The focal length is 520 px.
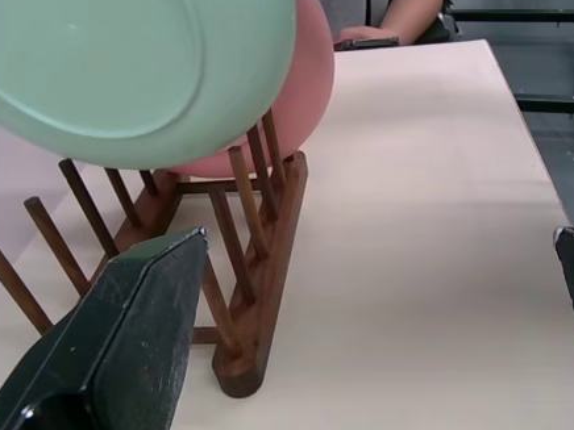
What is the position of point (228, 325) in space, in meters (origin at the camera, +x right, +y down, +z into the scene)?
(-0.030, 0.057, 0.273)

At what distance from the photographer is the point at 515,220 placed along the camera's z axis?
0.344 m

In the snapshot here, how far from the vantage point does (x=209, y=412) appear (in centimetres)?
27.1

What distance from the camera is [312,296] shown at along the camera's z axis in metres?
0.323

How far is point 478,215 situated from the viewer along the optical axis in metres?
0.356

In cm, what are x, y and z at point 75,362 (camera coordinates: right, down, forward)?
(-2.5, 1.7, 6.3)

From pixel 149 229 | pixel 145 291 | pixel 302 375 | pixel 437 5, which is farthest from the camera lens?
pixel 437 5

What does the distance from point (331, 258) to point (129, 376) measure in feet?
0.933

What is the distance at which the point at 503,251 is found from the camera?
1.060ft

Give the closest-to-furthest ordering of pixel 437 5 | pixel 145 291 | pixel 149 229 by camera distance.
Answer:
pixel 145 291
pixel 149 229
pixel 437 5

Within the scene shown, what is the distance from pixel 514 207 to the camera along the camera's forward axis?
0.356m

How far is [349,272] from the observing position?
33.3cm

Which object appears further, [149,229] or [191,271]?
[149,229]

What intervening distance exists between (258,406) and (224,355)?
33 millimetres

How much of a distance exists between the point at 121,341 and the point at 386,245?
294 millimetres

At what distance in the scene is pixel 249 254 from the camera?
0.339 m

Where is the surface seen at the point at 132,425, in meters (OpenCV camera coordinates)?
(-0.020, 0.027, 0.069)

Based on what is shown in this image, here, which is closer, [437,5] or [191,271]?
[191,271]

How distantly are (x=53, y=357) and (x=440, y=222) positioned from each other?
0.322 m

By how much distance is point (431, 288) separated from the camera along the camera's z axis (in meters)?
0.309

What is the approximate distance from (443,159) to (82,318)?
0.387 meters

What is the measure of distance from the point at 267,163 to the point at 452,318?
180 mm

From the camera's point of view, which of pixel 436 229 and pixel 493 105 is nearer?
pixel 436 229
